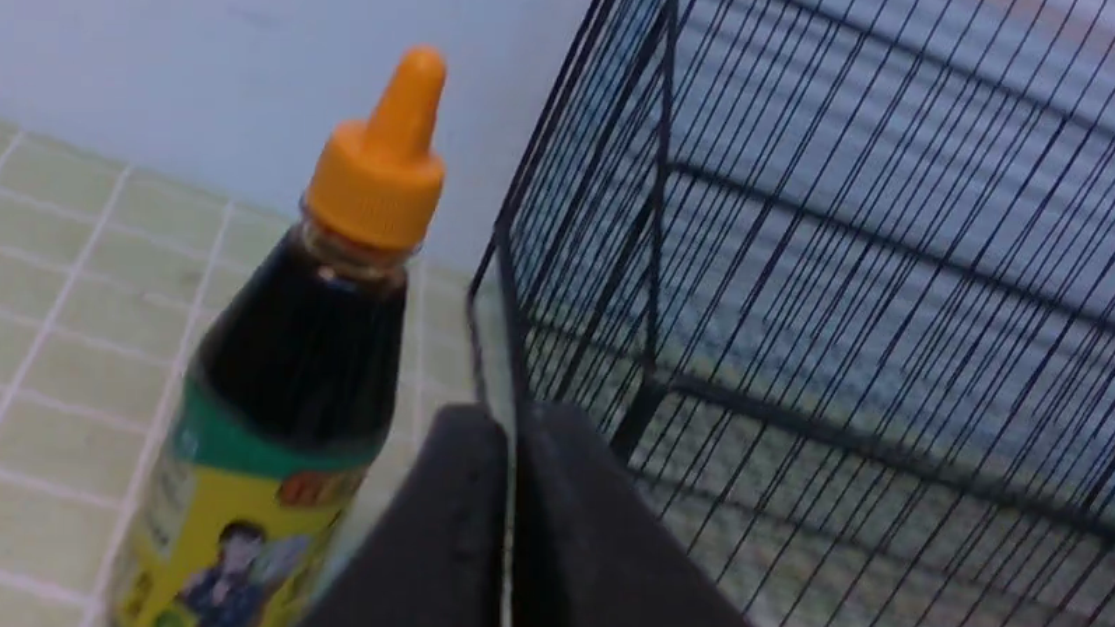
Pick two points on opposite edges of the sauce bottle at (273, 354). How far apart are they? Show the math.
Physical span: about 5.0 cm
Edges: (208, 330), (394, 399)
Span in pixels = sqrt((394 - 208)^2 + (399 - 330)^2) = 198 px
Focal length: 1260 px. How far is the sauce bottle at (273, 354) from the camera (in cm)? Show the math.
Depth = focal length * physical span / span in pixels = 1260 * 5.0 / 198 = 31.8 cm
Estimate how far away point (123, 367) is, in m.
0.447
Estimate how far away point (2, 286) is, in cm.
46.0
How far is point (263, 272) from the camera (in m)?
0.314
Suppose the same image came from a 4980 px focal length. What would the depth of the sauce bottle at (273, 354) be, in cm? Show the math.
Depth = focal length * physical span / span in pixels = 4980 * 5.0 / 198 = 125.8 cm
